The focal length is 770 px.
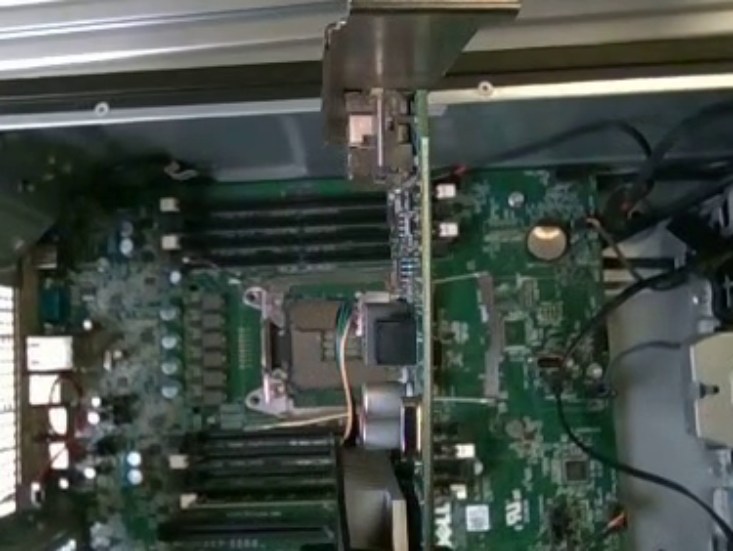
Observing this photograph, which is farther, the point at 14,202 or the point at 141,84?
the point at 14,202

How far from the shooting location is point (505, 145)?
37.6 cm

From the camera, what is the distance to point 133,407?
411 millimetres

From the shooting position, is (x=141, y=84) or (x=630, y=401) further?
(x=630, y=401)

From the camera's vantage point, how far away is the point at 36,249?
0.393 m

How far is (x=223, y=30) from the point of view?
454 millimetres

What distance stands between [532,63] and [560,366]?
18.4cm

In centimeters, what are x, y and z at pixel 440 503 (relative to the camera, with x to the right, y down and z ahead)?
(3.9, 12.0, 40.8)

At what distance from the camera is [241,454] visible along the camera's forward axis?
40.6 cm

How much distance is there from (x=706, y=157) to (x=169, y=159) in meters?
0.270

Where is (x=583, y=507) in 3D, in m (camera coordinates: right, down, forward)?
(0.113, 0.122, 0.409)

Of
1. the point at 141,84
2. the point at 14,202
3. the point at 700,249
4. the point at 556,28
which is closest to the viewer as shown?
the point at 141,84

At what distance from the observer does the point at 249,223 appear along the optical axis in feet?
1.378

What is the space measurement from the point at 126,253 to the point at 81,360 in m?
0.063

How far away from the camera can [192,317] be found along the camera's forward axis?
41.6 centimetres

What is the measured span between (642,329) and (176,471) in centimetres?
26.4

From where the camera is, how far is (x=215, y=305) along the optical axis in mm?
411

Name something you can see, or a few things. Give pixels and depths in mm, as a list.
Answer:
- square silver processor socket (317, 342): 414 mm
